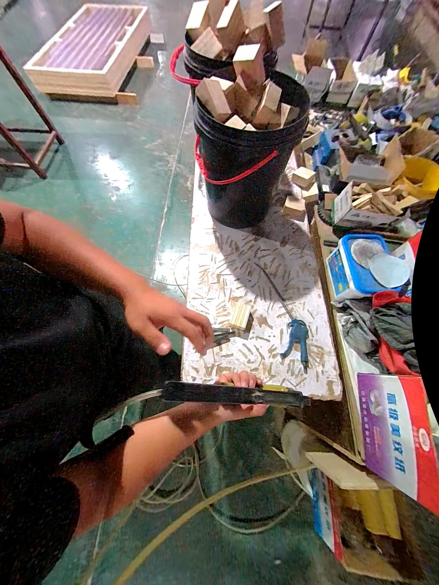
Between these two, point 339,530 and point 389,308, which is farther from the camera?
point 339,530

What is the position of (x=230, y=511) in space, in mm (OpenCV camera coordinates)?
(64, 1278, 1124)

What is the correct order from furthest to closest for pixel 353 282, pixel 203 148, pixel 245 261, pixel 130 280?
pixel 245 261 > pixel 353 282 > pixel 203 148 > pixel 130 280

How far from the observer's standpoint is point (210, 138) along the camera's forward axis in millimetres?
552

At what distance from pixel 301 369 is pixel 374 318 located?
0.288 metres

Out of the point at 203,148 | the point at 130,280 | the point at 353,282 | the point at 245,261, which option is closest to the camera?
the point at 130,280

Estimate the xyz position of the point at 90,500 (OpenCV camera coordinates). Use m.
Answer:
(-0.188, 0.303, 0.280)

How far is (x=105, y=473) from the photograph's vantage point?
1.006ft

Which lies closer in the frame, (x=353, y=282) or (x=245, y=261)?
(x=353, y=282)

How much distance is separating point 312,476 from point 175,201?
7.553ft

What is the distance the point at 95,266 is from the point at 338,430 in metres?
0.900

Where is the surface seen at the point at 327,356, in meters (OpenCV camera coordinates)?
(0.366, 0.217, 0.654)

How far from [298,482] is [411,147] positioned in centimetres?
179.0

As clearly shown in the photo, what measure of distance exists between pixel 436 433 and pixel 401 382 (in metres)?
0.117

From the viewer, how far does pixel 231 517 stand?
3.637 ft

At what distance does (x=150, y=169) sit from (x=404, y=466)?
2.915 metres

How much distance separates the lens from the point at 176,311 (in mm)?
315

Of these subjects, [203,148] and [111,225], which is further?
[111,225]

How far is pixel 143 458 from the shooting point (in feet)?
1.121

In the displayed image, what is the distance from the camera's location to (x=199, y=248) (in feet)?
2.685

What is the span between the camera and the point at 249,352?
0.662m

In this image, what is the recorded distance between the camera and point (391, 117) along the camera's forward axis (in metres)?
1.098

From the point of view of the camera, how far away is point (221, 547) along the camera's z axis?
112.6 centimetres
